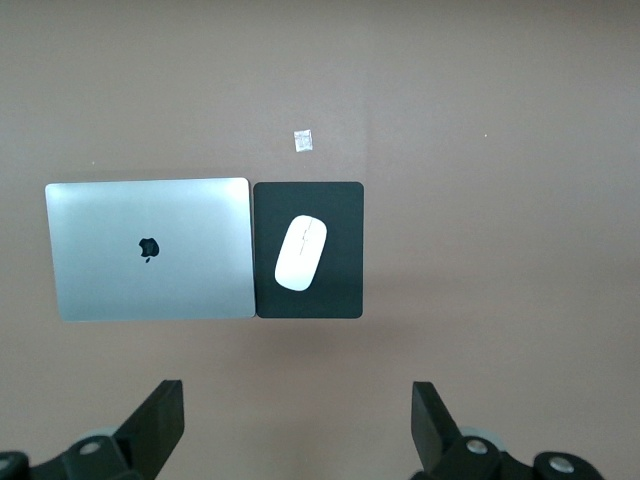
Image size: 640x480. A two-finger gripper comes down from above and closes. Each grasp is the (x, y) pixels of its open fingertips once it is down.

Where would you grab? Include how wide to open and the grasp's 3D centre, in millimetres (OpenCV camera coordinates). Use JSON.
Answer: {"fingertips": [[274, 245], [324, 264]], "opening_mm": 81, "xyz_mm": [-35, 16, 580]}

